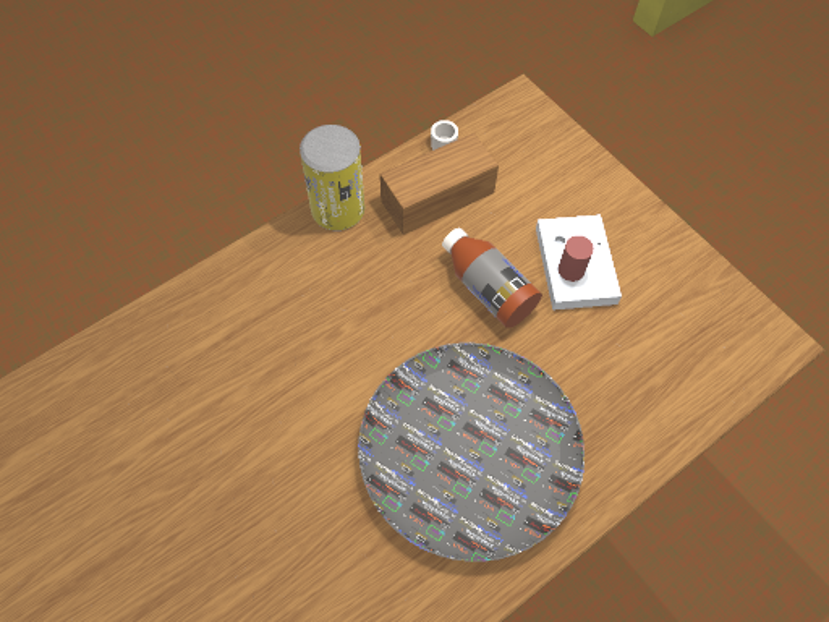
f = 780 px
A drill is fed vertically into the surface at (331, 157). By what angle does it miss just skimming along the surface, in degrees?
89°.
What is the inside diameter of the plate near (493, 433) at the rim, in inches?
9.1 inches.
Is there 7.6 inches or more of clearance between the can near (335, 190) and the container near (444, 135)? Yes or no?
No.
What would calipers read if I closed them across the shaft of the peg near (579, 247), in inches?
1.2 inches.
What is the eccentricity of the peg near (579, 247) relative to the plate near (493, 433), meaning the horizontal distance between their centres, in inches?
9.6 inches.
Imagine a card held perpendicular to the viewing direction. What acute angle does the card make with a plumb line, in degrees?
62°.
